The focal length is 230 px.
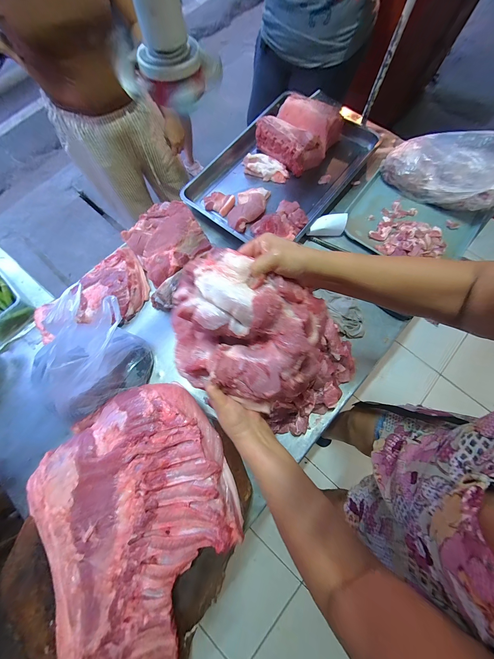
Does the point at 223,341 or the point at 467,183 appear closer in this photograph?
the point at 223,341

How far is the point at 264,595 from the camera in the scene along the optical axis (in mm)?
1030

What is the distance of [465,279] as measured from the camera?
29.5 cm

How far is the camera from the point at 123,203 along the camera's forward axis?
111.7 centimetres

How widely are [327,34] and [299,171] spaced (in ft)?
1.69

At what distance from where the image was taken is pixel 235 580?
1.03m

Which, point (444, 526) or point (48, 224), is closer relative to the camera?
point (444, 526)

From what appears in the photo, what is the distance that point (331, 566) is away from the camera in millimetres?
259

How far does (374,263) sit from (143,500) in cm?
53.6

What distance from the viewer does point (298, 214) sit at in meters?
0.69

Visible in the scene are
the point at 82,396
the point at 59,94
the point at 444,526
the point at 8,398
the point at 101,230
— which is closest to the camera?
the point at 444,526

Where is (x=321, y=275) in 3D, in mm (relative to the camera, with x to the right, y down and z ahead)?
(104, -76, 326)

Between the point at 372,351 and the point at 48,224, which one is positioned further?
the point at 48,224

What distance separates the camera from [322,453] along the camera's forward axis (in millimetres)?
1155

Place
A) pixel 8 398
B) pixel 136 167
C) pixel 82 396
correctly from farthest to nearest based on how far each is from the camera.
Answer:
1. pixel 136 167
2. pixel 8 398
3. pixel 82 396

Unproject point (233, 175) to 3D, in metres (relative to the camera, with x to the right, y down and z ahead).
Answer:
(-0.044, -0.514, 0.777)

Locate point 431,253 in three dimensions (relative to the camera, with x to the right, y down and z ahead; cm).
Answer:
(51.1, -21.1, 64.7)

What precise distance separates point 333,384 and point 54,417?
702mm

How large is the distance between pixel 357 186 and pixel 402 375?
1.01 metres

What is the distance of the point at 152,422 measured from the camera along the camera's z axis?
452 millimetres

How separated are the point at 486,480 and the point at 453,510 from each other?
0.04 metres

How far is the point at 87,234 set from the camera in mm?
1645

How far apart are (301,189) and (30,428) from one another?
1022 millimetres
